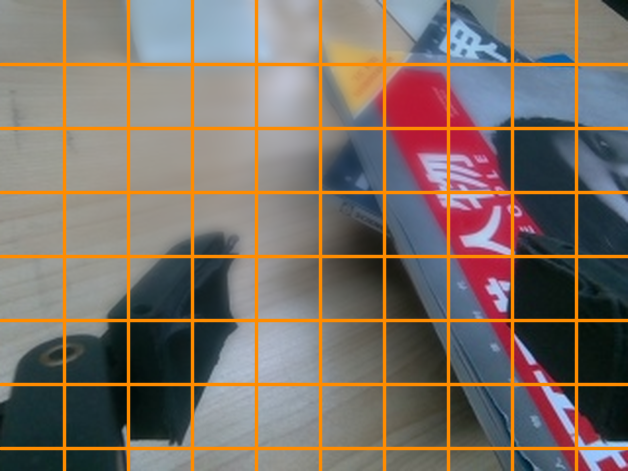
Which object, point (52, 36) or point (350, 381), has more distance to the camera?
point (52, 36)

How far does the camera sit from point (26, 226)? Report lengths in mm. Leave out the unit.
180

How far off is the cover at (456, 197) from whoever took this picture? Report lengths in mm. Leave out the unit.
167

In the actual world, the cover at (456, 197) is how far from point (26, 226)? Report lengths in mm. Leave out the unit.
177

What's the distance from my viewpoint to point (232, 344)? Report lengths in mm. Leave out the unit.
172

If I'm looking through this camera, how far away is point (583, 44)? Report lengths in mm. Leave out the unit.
441

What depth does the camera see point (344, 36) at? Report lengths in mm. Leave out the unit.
328

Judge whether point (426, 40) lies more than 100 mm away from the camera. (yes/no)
Yes

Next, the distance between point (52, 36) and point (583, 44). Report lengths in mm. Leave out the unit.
487

